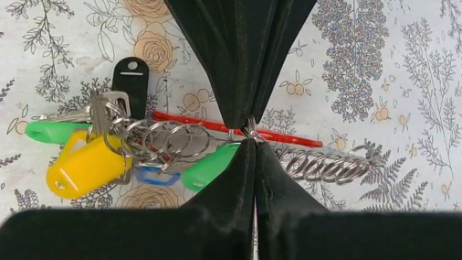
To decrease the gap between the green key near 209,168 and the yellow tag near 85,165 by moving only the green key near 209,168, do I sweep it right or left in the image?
left
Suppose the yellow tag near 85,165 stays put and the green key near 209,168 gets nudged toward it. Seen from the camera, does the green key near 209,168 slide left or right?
left
